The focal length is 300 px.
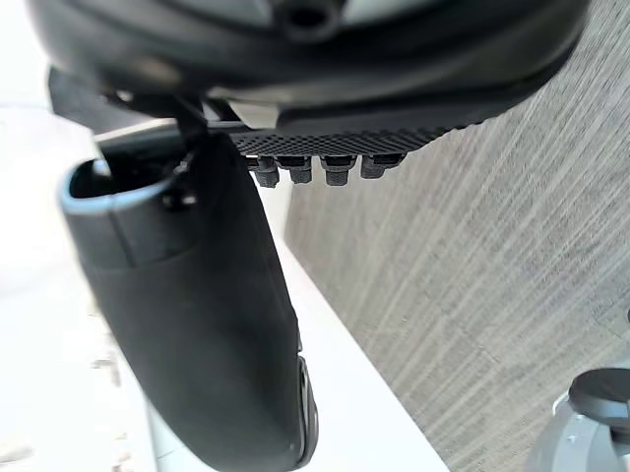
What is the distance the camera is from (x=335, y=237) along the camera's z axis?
113.3 cm

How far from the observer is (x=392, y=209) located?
0.880 m

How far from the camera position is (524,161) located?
583 millimetres

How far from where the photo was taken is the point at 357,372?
1015mm

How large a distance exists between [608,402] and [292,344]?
0.288 meters

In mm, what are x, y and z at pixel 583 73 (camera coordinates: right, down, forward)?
(451, -289, 489)

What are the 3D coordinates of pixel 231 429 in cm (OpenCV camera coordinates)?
(-1.8, 4.0, 6.4)

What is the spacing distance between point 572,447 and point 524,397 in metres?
0.505

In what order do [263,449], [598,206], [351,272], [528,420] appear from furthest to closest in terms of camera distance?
[351,272] → [528,420] → [598,206] → [263,449]

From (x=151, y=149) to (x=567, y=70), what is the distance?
0.711 m

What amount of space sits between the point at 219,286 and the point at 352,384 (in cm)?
104.2

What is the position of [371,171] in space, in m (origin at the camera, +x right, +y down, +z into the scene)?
(0.025, -0.033, 0.137)

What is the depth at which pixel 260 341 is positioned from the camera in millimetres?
60

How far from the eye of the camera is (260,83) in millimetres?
48

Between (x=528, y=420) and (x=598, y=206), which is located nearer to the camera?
(x=598, y=206)

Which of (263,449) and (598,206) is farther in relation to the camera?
(598,206)

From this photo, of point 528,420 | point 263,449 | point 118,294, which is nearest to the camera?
point 118,294

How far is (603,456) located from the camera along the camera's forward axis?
22.1 cm

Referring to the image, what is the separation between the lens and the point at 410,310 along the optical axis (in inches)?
34.33

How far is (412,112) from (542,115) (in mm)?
672

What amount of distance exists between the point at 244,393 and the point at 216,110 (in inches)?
2.19

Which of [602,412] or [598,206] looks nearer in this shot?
[602,412]

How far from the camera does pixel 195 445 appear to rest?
0.215ft
